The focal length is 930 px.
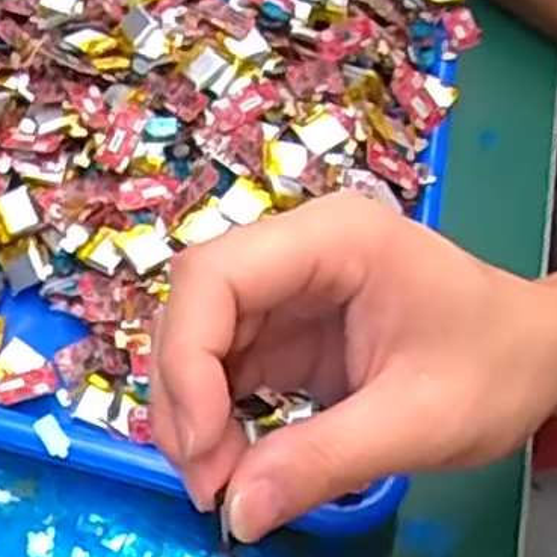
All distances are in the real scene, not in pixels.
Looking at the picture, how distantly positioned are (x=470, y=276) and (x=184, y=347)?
0.260ft

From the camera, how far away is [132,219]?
0.408 meters

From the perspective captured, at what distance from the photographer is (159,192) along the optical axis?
410mm

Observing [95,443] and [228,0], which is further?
[228,0]

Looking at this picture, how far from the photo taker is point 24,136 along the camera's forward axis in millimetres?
411

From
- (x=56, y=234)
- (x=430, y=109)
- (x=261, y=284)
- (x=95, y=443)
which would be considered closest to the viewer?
(x=261, y=284)

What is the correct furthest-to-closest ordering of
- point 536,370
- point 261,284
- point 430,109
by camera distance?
point 430,109 > point 536,370 > point 261,284

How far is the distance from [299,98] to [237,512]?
0.828 feet

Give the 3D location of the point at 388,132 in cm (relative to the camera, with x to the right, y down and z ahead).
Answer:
(5.3, -7.1, 45.3)

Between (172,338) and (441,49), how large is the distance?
33.5 cm

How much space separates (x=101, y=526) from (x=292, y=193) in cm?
15.7

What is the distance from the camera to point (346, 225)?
0.239m

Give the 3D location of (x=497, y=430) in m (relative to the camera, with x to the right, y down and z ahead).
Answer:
(0.055, 0.038, 0.243)

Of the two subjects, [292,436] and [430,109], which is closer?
[292,436]

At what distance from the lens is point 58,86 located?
41.1 centimetres

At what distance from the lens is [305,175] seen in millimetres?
405

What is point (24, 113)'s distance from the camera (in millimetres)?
420

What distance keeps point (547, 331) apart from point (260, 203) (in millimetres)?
171

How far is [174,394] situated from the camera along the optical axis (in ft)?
0.710

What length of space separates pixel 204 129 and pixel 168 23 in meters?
0.064

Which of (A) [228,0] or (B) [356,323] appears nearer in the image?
(B) [356,323]

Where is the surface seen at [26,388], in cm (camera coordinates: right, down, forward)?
(-10.4, 4.5, 37.6)

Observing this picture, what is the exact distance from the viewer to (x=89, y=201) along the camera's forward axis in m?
0.403
